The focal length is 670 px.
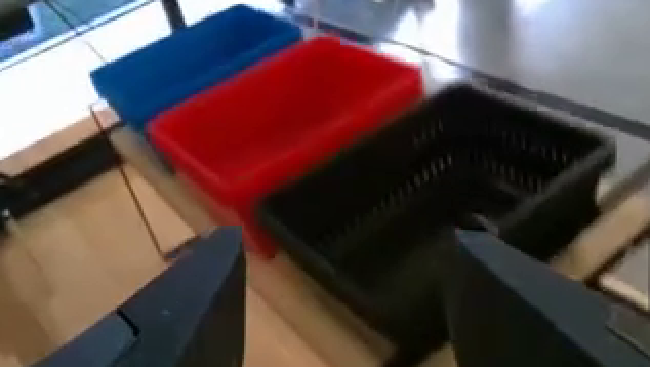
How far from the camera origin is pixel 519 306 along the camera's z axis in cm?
8.1

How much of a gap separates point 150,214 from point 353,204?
41.4 centimetres

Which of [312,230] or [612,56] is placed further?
[612,56]

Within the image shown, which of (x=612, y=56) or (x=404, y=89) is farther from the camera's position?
(x=612, y=56)

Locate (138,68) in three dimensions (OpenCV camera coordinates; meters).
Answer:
(-0.168, -0.103, 0.582)

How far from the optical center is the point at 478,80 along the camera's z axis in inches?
97.98

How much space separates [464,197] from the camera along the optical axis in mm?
406

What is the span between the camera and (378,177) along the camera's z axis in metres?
0.39

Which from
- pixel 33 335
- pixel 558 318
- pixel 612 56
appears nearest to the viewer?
pixel 558 318

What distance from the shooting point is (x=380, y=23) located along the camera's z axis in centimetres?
308.1

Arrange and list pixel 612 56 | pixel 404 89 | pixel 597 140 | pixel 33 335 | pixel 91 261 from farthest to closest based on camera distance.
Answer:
1. pixel 612 56
2. pixel 91 261
3. pixel 33 335
4. pixel 404 89
5. pixel 597 140

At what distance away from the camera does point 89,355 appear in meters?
0.06

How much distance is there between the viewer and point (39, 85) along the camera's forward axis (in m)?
3.03

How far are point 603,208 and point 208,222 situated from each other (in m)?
0.25

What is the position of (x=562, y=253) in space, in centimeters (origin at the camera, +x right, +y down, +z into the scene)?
(11.7, 3.4, 33.9)

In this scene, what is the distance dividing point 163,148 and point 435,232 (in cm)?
18.1

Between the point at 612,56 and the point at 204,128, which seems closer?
the point at 204,128

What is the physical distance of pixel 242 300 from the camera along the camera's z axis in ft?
0.31

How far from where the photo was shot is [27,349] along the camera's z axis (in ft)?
1.99

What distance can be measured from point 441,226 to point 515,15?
8.826ft

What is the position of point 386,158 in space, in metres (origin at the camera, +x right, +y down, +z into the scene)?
(0.035, -0.015, 0.389)

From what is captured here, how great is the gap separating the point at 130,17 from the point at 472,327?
3806mm

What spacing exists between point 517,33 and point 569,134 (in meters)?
2.53
